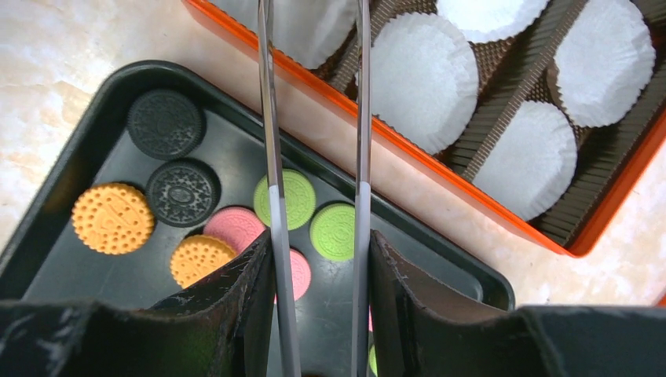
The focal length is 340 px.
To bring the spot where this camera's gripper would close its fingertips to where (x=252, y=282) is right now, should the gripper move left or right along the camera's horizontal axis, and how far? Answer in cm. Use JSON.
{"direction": "left", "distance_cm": 1.8}

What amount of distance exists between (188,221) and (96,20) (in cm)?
13.8

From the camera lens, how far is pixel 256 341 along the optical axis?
8.6cm

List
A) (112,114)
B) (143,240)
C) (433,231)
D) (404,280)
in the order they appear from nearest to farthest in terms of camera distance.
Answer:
(404,280)
(112,114)
(143,240)
(433,231)

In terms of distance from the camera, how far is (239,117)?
224 millimetres

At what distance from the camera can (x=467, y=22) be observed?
23.9 cm

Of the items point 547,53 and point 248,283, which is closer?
point 248,283

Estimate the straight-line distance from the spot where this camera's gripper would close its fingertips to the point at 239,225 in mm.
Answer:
113

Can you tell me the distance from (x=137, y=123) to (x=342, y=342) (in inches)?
8.85

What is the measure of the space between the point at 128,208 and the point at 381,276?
0.635 feet

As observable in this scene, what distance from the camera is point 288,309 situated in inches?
4.77

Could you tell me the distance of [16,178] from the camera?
8.57 inches

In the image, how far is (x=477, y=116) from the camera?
0.242 metres

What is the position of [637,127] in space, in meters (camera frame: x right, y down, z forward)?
(0.226, -0.047, 0.250)

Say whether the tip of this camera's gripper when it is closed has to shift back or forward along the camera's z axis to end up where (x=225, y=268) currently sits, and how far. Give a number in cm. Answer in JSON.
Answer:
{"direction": "back", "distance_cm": 4.9}

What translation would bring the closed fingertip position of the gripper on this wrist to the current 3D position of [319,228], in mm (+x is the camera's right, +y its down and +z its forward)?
(-7, 7, 104)

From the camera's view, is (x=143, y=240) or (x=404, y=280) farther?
(x=143, y=240)

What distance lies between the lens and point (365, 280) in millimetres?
122

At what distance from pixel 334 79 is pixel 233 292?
0.486ft

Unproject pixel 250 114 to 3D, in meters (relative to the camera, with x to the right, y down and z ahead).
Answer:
(-0.052, -0.048, 0.213)

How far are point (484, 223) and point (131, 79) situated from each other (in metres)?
0.279

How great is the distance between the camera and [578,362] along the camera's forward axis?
0.031m

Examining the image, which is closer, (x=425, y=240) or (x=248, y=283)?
(x=248, y=283)

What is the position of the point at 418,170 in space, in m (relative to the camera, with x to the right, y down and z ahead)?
(0.067, -0.016, 0.267)

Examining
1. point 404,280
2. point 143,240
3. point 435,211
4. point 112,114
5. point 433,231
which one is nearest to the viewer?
point 404,280

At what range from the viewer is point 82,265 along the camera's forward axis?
0.234m

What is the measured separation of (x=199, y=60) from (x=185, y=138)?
0.054m
